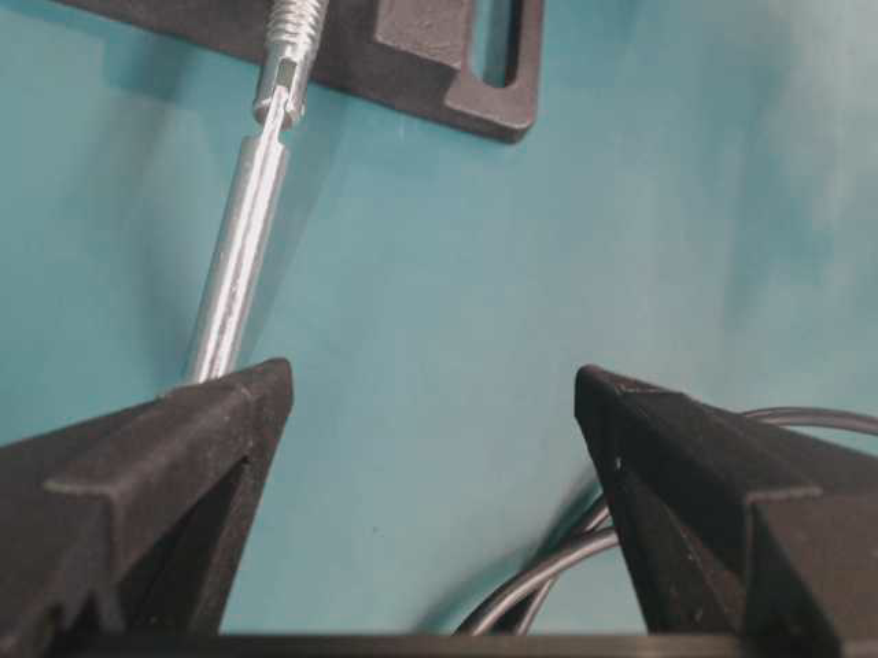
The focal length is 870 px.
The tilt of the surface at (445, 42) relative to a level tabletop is 2 deg.
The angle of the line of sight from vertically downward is 30 deg.
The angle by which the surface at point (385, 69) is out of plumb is 5 deg.
